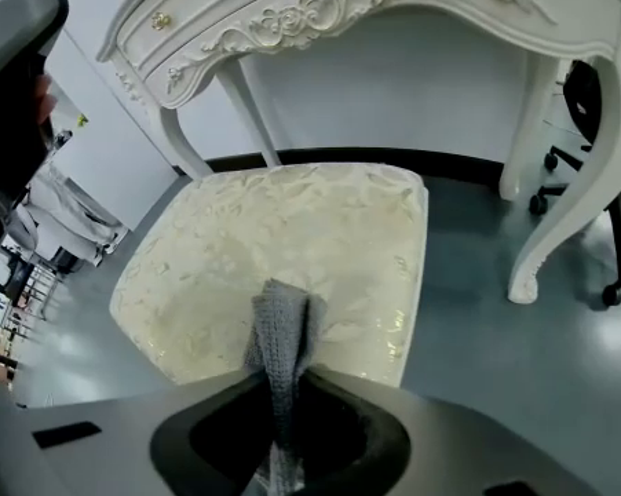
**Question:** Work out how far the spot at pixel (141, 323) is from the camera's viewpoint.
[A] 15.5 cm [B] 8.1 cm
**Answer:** A

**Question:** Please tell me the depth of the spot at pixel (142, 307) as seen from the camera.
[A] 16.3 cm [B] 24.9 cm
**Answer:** A

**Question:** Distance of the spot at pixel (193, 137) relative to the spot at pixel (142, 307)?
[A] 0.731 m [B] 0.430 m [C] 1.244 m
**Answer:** C

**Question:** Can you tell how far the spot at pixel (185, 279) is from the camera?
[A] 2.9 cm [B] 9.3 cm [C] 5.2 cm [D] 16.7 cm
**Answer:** D

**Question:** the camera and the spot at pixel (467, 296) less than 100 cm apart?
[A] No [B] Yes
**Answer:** B

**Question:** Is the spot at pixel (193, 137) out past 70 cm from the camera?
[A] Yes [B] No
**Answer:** A

